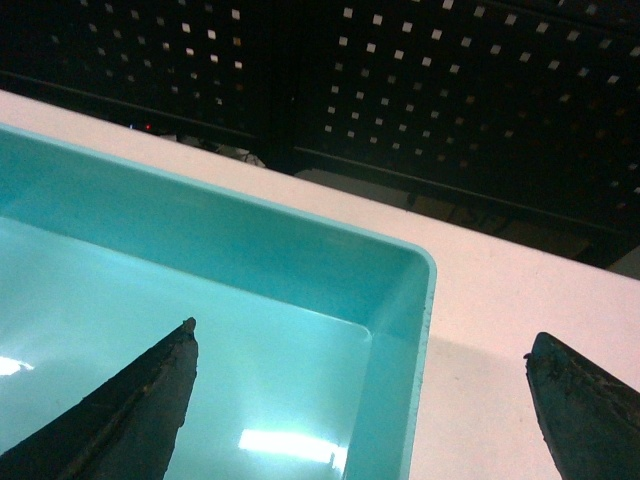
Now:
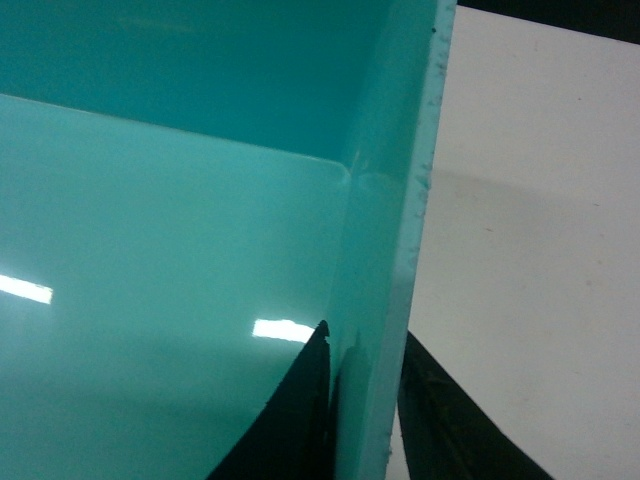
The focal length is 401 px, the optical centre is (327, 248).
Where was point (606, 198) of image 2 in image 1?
hidden
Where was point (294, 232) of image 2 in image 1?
[347, 381]
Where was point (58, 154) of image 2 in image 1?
[208, 319]
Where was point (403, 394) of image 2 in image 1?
on the gripper
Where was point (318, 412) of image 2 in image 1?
on the gripper
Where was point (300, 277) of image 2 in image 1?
[349, 411]
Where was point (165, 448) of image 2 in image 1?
out of view
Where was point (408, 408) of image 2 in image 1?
on the gripper
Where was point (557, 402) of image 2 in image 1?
out of view
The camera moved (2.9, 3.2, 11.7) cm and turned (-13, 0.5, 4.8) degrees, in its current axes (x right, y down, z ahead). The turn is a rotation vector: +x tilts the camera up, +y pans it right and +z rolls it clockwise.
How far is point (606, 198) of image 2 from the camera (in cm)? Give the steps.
In image 1: hidden, so can't triangulate
Depth by eye ≈ 18.1 cm
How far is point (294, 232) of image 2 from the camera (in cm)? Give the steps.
In image 1: (347, 381)
Lens distortion: small
Corrected for the turn = (347, 381) rotated by (13, -0.5, -4.8) degrees = (349, 284)
Disparity in x = 349 − 294 = 55 px
Pixels from centre = 349 − 327 = 22 px
Depth = (focal length × move right − pixels from centre × move ahead) / disparity = (401 × 2.9 − 22 × 11.7) / 55 = (1162.9 − 257.4) / 55 = 905.5 / 55 = 16.5 cm
